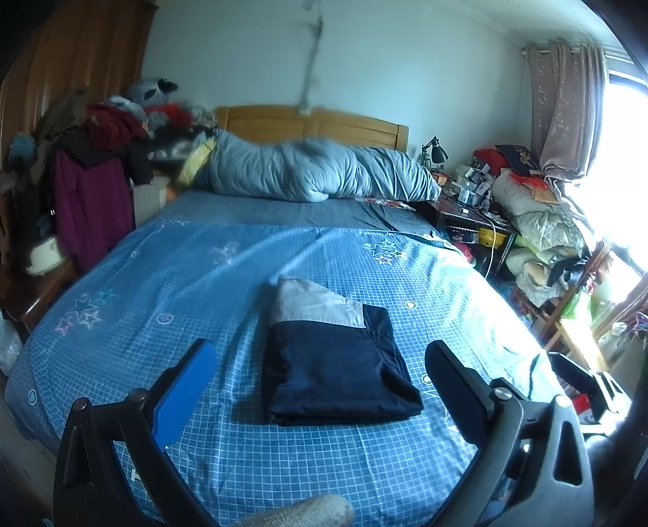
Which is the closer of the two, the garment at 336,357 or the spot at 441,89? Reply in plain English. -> Out of the garment at 336,357 and the spot at 441,89, closest to the camera is the garment at 336,357.
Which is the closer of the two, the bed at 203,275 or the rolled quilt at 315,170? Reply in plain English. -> Out of the bed at 203,275 and the rolled quilt at 315,170, closest to the camera is the bed.
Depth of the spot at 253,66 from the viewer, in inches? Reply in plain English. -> The camera sees the spot at 253,66 at a depth of 55.3 inches.
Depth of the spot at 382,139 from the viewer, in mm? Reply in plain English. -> The spot at 382,139 appears at a camera distance of 1776 millimetres.
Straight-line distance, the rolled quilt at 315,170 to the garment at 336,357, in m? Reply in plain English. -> The estimated distance from the garment at 336,357 to the rolled quilt at 315,170 is 1.093 metres.
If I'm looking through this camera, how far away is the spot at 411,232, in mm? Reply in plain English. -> Looking through the camera, the spot at 411,232 is about 1177 millimetres away.
